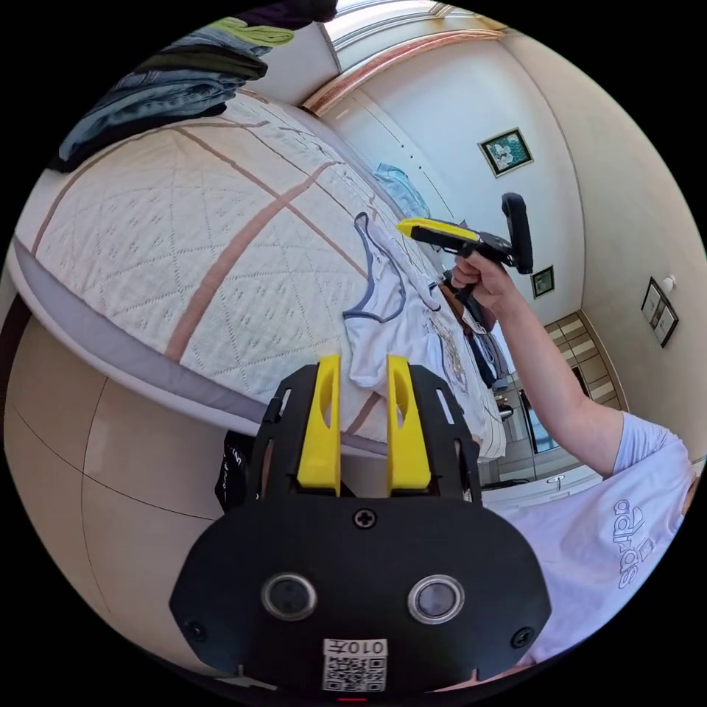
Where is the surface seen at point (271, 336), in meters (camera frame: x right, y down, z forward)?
(-0.065, -0.020, 0.151)

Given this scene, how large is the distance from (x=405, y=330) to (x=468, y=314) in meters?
0.794

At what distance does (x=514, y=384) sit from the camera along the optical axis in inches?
126.23

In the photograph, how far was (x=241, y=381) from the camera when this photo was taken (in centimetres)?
14.4

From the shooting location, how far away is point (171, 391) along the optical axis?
0.441ft

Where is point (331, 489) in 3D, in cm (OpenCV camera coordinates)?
(-0.8, 4.2, 6.1)

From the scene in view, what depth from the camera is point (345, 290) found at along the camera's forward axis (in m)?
0.215

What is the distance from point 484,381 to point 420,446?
1.081 meters

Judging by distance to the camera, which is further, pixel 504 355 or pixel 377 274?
pixel 504 355

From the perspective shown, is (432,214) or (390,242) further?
(432,214)

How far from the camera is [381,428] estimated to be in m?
0.239

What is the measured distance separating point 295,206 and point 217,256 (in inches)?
5.19

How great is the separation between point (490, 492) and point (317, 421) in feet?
9.023

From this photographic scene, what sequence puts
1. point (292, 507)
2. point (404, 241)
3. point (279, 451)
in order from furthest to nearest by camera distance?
point (404, 241), point (279, 451), point (292, 507)

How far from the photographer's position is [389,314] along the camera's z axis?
0.266 metres

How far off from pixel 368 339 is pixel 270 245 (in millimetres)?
129

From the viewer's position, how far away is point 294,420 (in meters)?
0.081

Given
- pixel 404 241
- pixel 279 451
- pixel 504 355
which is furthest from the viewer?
pixel 504 355

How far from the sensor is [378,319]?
235mm

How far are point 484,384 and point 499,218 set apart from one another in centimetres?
209.0

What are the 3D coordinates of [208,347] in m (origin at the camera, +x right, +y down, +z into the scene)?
(-0.104, -0.011, 0.124)

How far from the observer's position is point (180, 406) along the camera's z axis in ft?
0.500

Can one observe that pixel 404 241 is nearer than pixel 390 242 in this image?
No
